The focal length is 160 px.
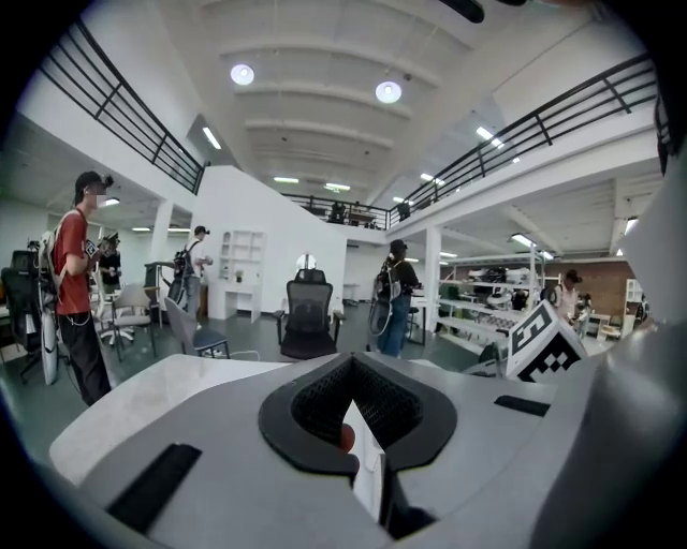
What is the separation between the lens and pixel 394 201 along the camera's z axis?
27.007 ft

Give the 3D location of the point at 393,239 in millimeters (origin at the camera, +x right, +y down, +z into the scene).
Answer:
(1490, -1174, 5292)

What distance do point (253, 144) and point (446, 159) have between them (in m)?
7.585

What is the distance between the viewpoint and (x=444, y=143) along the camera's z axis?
4.262 meters

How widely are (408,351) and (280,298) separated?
285.2 cm

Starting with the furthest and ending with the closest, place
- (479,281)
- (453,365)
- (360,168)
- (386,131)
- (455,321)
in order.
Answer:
(360,168) > (386,131) > (455,321) > (479,281) > (453,365)

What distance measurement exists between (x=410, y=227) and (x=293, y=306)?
3.830m

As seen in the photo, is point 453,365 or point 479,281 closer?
point 453,365

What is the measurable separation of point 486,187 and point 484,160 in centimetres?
86.2

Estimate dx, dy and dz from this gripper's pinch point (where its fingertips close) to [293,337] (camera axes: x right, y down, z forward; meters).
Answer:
(-0.570, 0.585, 1.435)

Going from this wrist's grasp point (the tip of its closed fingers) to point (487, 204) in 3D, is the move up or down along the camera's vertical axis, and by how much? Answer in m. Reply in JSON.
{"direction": "up", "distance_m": 1.213}

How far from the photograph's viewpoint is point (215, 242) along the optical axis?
311.1 centimetres

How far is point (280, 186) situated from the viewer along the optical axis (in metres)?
7.751

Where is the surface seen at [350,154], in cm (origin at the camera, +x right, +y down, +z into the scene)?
(6.0, -488.8, 575.9)

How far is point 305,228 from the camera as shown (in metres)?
3.685

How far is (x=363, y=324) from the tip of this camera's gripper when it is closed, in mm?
3801

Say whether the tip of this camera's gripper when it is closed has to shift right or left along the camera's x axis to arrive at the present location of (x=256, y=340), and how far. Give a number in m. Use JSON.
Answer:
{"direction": "left", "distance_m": 1.456}

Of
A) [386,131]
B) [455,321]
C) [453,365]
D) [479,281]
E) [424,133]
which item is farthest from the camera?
[386,131]

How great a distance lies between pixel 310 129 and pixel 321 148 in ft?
3.347

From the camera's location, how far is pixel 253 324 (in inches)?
113.14

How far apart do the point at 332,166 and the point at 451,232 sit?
18.748 ft

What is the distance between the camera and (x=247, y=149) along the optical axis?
15.846 ft

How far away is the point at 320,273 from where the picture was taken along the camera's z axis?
72.89 inches

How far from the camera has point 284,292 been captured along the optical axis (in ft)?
11.702

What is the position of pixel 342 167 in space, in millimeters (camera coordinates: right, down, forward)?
(-272, -4829, 6571)

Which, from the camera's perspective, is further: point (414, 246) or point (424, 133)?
point (414, 246)

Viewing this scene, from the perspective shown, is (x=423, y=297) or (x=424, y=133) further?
(x=424, y=133)
